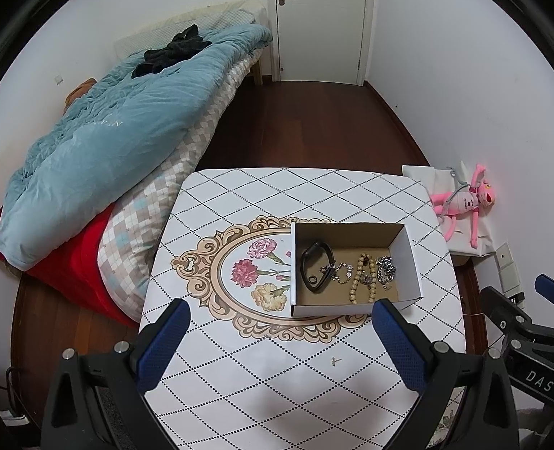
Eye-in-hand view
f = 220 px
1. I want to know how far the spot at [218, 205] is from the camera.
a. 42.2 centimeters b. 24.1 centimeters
a
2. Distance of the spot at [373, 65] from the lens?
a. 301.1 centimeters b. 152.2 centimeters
b
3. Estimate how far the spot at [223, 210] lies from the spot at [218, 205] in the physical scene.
1.9 centimeters
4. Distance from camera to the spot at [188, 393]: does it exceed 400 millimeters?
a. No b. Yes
a
